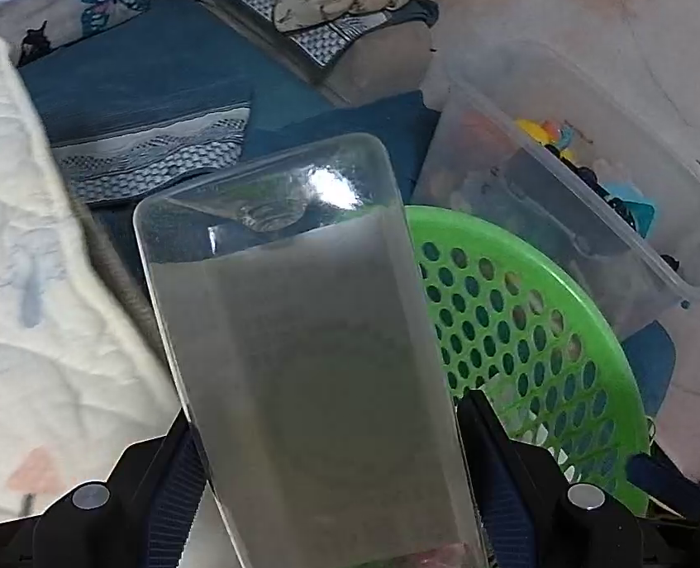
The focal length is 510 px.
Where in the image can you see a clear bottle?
(320, 412)

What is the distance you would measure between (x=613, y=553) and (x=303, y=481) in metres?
0.06

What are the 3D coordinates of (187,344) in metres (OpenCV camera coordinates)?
(-0.033, 0.013, 0.101)

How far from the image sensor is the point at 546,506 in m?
0.08

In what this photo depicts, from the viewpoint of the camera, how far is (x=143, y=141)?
0.73m

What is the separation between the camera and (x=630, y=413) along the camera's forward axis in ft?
1.00

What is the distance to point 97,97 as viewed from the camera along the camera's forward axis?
30.31 inches

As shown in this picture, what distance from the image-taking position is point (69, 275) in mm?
234

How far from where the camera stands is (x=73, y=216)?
0.25 m

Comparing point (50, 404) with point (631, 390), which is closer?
point (50, 404)

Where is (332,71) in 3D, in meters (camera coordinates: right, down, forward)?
(-0.029, -0.381, 0.858)

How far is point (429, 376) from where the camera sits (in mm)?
100

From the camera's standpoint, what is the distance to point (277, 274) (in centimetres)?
10.0

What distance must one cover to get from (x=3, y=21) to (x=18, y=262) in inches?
32.31

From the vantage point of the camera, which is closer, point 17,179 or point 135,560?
point 135,560

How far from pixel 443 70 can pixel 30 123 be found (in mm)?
838

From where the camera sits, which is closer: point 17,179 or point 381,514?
point 381,514

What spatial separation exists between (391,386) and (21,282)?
0.725 feet
